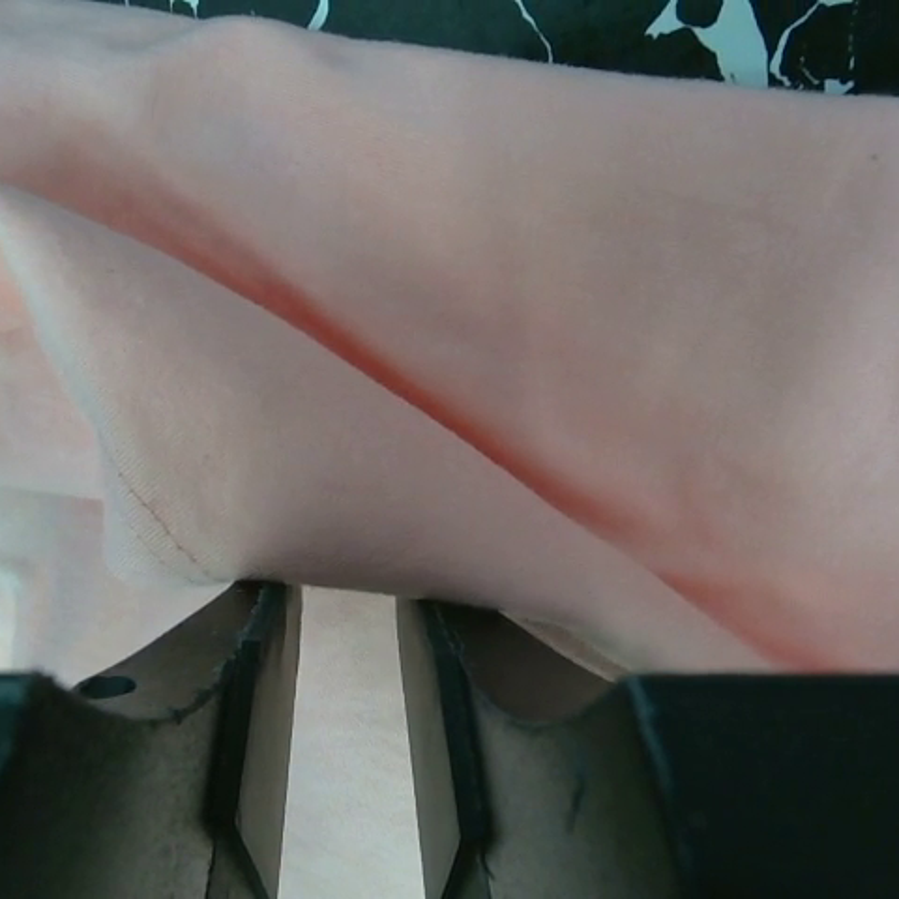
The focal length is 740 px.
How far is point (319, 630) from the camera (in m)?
0.17
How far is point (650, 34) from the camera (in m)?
0.11
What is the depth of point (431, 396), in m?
0.13
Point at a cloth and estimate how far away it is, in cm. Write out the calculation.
Pixel: (549, 345)
Edges: (348, 40), (348, 589)
Apparent size = 589 - 40 = 549 px
True size: about 9.3 cm
Distance from the camera = focal length * true size / apparent size = 740 * 9.3 / 549 = 12.5 cm
